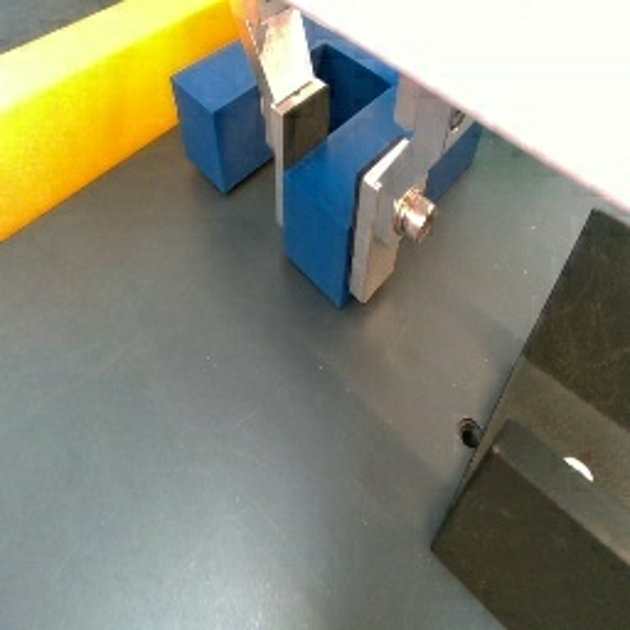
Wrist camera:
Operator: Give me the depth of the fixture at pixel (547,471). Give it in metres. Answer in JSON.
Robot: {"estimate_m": 0.065}
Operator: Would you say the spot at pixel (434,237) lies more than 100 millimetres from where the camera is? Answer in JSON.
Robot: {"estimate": true}
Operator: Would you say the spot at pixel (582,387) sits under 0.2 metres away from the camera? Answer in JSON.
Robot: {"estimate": true}
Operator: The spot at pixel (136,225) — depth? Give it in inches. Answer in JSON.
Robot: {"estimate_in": 6.7}
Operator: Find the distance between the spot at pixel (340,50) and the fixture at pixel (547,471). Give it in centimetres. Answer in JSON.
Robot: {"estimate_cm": 18.1}
